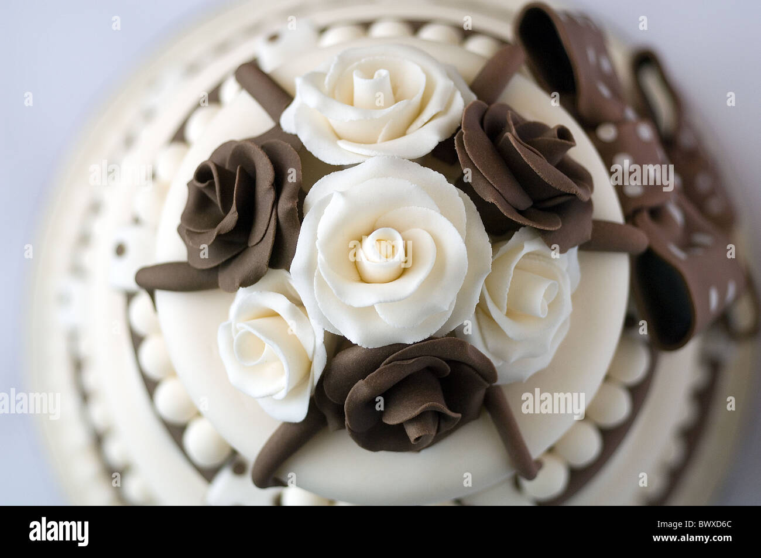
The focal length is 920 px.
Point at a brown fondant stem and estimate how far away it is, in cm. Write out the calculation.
Pixel: (510, 432)
Edge pixels: (489, 387), (531, 478)
Size in pixels = sqrt((531 - 489)**2 + (478 - 387)**2) = 100 px
True size ~ 2.5 cm
Distance = focal length * true size / size in pixels = 920 * 2.5 / 100 = 23.0 cm
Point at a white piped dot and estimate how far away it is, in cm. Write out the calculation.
Pixel: (547, 479)
Edge pixels: (529, 496), (565, 462)
Size in pixels = sqrt((565 - 529)**2 + (496 - 462)**2) = 50 px
True size ~ 1.4 cm
Distance = focal length * true size / size in pixels = 920 * 1.4 / 50 = 25.8 cm
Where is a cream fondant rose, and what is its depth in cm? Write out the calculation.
Pixel: (390, 253)
Edge pixels: (297, 245), (490, 263)
Size in pixels = sqrt((490 - 297)**2 + (263 - 245)**2) = 194 px
True size ~ 4.1 cm
Distance = focal length * true size / size in pixels = 920 * 4.1 / 194 = 19.4 cm
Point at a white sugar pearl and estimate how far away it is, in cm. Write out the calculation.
Pixel: (205, 444)
Edge pixels: (189, 423), (220, 464)
Size in pixels = sqrt((220 - 189)**2 + (464 - 423)**2) = 51 px
True size ~ 1.5 cm
Distance = focal length * true size / size in pixels = 920 * 1.5 / 51 = 27.1 cm
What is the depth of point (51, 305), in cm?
33.0
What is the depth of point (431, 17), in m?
0.29
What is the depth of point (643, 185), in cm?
26.1
